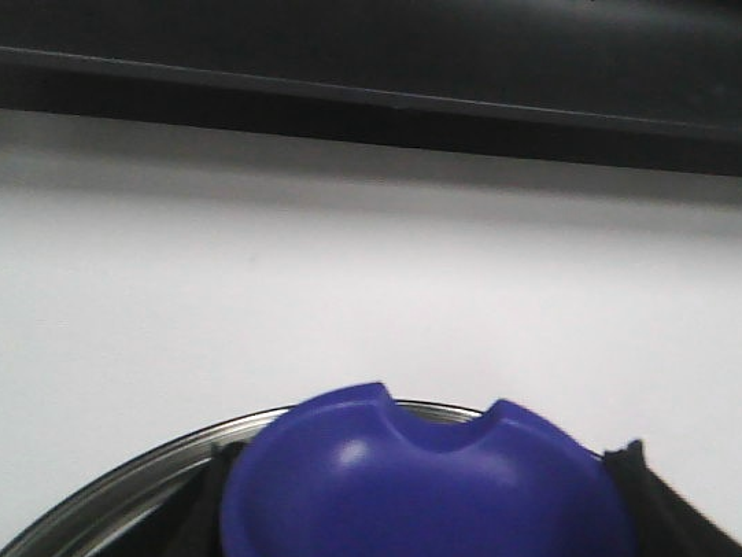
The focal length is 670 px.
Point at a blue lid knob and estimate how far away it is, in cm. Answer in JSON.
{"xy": [390, 534], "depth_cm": 10.6}
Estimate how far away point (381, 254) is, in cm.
37.7
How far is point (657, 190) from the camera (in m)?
0.402
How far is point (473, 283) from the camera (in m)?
0.396
